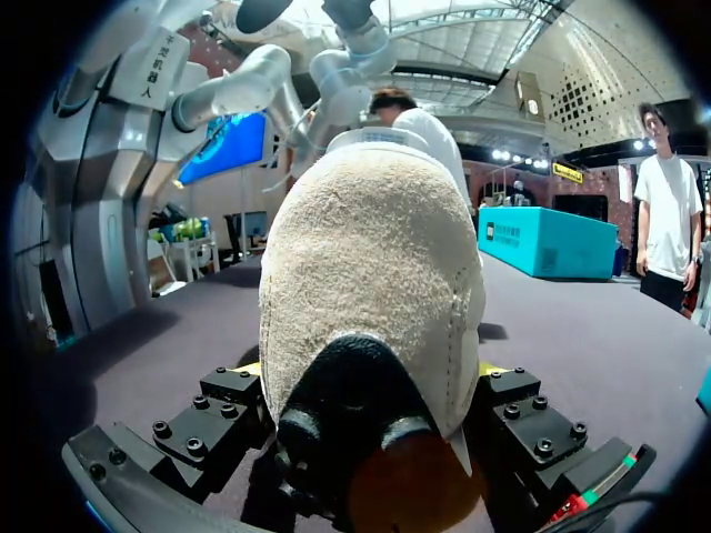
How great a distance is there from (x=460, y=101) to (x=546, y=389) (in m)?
6.630

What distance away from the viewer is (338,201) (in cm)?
6.8

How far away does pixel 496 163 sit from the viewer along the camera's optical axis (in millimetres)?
5371

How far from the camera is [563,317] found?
0.714ft

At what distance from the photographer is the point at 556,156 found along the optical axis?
4.073 metres

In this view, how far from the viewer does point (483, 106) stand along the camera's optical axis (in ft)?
14.266

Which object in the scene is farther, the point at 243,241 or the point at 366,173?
the point at 243,241

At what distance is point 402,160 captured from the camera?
7.1 centimetres

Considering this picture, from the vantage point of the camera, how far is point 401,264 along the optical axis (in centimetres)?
6.6

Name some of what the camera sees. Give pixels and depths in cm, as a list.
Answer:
- teal box (550, 238): 36.6 cm

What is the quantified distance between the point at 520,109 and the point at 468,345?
6.958m

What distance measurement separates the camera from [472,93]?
4260 mm

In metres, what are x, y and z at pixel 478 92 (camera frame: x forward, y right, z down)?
(4.179, 2.734, -4.607)

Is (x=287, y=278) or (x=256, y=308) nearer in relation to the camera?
(x=287, y=278)

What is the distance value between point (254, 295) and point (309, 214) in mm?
267

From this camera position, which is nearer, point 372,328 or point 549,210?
point 372,328

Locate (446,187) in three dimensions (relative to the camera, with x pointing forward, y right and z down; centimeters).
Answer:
(7.2, 2.5, -2.9)
